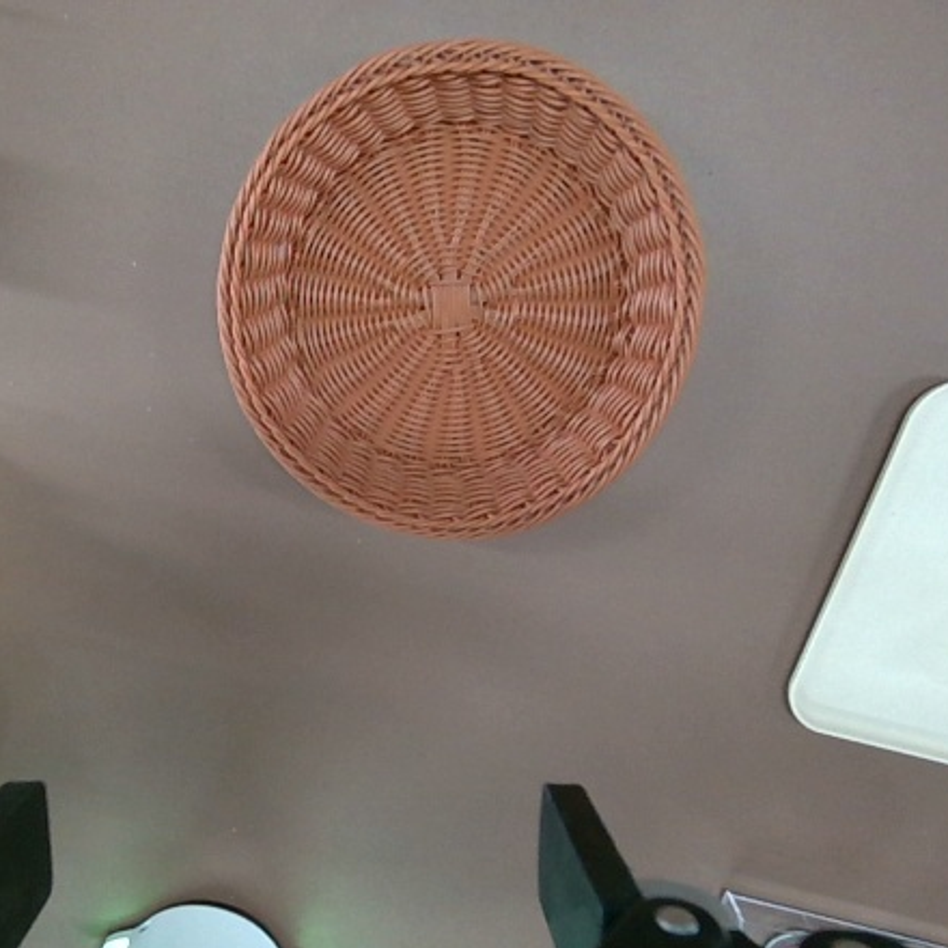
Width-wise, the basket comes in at 0.291 metres.
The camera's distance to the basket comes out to 0.543 metres.
